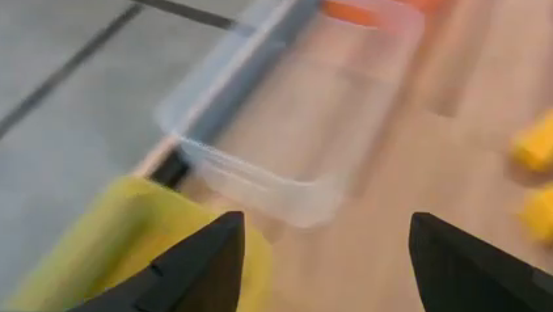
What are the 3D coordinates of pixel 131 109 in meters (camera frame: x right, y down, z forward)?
(-0.556, -0.180, 1.666)

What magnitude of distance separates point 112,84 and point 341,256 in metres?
1.66

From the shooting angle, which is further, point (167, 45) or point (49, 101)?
point (167, 45)

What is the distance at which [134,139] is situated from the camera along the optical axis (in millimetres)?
1570

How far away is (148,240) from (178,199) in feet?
0.24

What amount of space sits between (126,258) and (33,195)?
1.35 m

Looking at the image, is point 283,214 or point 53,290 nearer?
point 53,290

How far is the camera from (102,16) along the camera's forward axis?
205.9 cm

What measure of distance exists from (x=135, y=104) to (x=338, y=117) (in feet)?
4.70

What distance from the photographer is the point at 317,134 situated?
0.38m

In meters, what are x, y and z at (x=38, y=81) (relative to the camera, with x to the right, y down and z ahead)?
(-0.997, -0.311, 1.824)

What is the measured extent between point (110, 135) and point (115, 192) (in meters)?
1.40

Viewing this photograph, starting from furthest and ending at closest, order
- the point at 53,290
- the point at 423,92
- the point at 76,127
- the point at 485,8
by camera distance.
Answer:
the point at 76,127
the point at 485,8
the point at 423,92
the point at 53,290

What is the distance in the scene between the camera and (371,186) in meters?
0.34

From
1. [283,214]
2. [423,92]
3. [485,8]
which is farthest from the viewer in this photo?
[485,8]

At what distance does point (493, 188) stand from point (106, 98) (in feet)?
5.39

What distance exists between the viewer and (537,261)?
292 mm

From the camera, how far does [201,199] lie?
13.97 inches

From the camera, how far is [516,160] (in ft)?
1.12

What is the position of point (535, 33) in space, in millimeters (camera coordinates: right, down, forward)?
(269, -127, 427)

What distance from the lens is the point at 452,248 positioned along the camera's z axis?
0.08 metres

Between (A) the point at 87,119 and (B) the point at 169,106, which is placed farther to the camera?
(A) the point at 87,119

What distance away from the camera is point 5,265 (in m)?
1.33
